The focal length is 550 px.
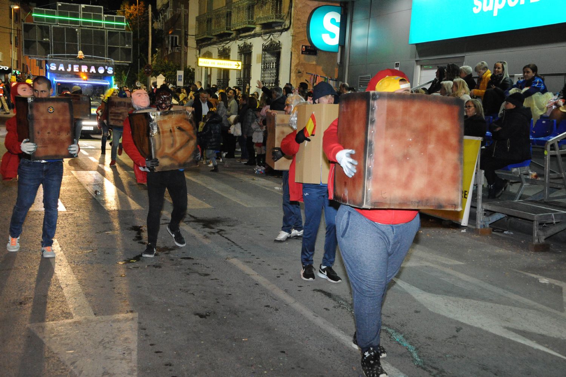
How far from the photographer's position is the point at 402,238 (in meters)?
3.57

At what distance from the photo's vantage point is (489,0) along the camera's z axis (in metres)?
13.8

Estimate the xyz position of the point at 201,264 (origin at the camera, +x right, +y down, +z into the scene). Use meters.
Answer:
(-0.90, 0.84, 6.10)

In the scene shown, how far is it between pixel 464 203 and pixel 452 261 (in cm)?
204

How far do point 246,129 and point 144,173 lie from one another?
9.89 metres

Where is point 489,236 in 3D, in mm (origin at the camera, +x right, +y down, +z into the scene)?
(3157, 729, 8430)

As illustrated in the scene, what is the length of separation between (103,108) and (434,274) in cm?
1311

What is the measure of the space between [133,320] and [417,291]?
9.09 ft

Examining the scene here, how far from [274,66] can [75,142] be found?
68.2ft

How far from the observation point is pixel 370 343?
363 cm

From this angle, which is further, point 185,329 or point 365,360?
point 185,329

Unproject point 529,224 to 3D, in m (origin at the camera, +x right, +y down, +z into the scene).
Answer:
(3.84, 0.56, 8.58)

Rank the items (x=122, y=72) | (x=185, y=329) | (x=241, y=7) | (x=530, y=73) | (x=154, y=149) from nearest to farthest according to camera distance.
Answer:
(x=185, y=329) < (x=154, y=149) < (x=530, y=73) < (x=241, y=7) < (x=122, y=72)

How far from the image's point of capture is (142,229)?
773 centimetres

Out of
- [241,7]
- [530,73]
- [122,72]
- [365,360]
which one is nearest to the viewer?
[365,360]

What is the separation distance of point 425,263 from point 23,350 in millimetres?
4472

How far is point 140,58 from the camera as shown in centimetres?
5538

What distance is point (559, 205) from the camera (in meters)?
8.45

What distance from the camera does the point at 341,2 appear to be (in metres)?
20.3

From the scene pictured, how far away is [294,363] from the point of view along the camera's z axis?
382cm

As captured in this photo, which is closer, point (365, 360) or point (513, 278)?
point (365, 360)

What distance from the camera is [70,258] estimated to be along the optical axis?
20.0 feet

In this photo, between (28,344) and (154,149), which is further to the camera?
(154,149)
